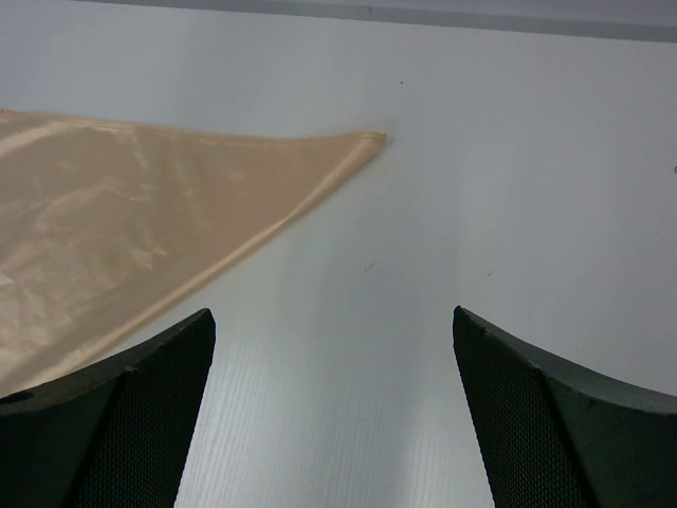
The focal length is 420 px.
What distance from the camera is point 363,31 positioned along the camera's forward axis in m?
0.457

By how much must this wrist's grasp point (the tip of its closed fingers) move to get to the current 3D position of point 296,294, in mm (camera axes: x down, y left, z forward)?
(16, 35, 233)

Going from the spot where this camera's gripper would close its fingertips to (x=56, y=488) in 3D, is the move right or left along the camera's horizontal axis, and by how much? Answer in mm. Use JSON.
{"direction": "left", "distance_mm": 43}

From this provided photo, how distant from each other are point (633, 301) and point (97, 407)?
0.404 m

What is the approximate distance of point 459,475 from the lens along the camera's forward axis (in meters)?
0.327

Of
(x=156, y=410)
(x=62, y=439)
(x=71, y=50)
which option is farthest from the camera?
(x=71, y=50)

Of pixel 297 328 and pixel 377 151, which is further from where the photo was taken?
pixel 377 151

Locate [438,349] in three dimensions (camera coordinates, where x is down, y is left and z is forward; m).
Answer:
(0.081, -0.088, 0.355)

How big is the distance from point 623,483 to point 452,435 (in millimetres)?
299

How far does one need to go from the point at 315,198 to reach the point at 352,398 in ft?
0.617

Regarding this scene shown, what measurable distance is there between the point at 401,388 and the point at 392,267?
107 mm

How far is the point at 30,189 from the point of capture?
44.7 cm

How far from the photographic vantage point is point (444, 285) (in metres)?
0.370

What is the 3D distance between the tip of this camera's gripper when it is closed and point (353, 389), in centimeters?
22.6

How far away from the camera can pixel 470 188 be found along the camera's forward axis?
392 millimetres

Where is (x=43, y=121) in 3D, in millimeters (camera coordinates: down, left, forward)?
(-154, 337, 470)

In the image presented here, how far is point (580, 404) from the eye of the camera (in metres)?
0.071

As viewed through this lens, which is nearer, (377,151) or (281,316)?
(281,316)

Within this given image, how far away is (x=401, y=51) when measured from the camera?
1.457ft

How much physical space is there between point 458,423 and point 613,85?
14.18 inches

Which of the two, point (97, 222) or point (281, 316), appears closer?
point (281, 316)

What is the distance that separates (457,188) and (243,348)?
249mm

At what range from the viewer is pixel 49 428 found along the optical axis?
0.206 ft

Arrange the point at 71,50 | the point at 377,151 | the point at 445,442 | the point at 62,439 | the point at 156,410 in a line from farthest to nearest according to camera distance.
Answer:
1. the point at 71,50
2. the point at 377,151
3. the point at 445,442
4. the point at 156,410
5. the point at 62,439

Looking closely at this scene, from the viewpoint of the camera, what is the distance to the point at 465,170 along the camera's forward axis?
0.398 m

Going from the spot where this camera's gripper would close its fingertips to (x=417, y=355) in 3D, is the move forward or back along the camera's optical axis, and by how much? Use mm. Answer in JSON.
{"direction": "forward", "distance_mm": 207}

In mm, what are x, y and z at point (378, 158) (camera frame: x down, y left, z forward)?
(-96, -41, 412)
